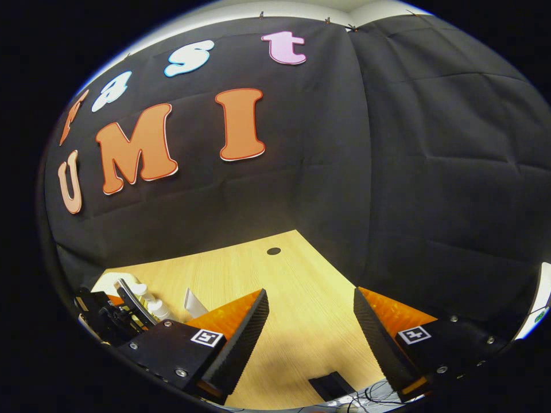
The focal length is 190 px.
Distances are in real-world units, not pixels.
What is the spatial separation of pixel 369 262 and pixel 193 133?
99.1cm

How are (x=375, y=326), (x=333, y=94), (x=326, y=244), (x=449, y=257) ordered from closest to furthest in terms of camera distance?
1. (x=375, y=326)
2. (x=449, y=257)
3. (x=333, y=94)
4. (x=326, y=244)

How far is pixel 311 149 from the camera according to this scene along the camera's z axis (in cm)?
74.5

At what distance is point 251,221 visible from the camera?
77.5 centimetres

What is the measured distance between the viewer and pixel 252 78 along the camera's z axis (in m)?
0.543

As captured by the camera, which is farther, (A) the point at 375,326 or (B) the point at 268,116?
(B) the point at 268,116

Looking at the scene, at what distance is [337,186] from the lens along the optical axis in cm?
74.5

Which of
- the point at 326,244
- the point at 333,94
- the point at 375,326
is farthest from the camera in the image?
the point at 326,244

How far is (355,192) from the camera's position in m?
0.721

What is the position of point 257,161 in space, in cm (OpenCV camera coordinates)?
(-7.1, -19.6, 68.8)

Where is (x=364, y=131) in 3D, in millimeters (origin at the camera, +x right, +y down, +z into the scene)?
(352, -361, 634)

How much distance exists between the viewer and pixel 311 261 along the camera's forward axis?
569 mm

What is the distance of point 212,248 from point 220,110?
2.045 ft

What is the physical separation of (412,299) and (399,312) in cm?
82.7

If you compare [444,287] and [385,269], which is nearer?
[444,287]

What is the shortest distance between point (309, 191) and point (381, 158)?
13.97 inches

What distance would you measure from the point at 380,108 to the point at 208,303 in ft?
3.251

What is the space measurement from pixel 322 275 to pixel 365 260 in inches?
17.44

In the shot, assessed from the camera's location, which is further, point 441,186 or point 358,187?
point 358,187

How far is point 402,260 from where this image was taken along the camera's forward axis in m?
0.614

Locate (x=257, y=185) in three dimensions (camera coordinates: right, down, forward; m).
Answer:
(-0.071, -0.094, 0.726)

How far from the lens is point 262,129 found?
643 mm

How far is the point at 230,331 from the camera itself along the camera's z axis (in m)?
0.081
